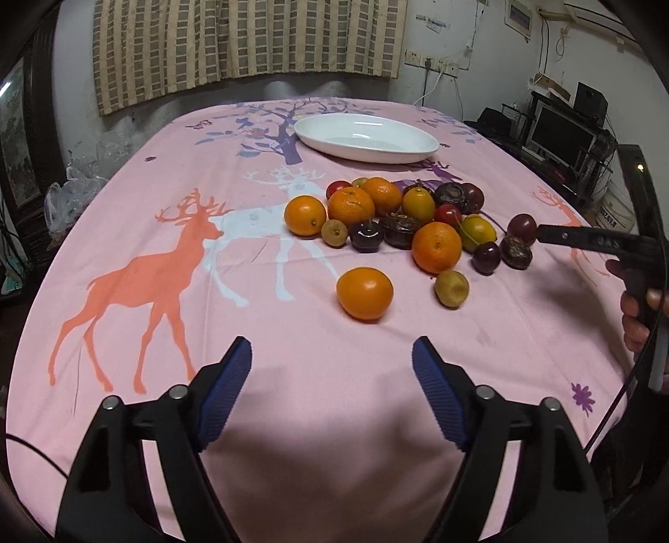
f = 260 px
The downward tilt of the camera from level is 47°.
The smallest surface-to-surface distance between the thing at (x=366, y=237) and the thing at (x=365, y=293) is 5.0 cm.
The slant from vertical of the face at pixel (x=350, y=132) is 82°.
